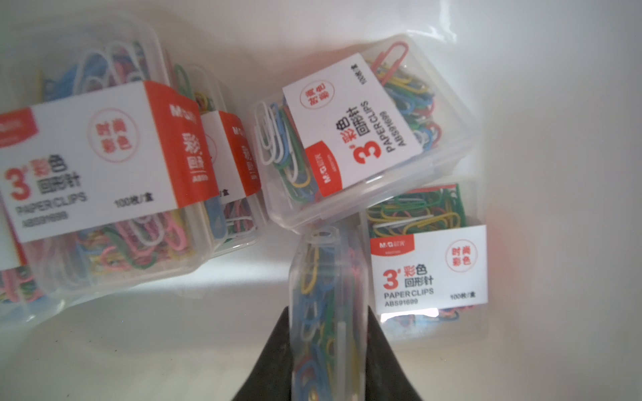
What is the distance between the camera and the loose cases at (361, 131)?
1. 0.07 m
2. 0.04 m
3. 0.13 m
1. 0.07 m

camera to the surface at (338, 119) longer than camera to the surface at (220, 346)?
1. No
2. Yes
1. No

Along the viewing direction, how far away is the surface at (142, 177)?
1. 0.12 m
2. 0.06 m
2. 0.06 m

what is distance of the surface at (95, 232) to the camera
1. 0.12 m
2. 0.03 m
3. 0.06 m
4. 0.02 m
3. 0.06 m

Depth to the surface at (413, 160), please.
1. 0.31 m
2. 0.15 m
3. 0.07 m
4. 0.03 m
3. 0.07 m

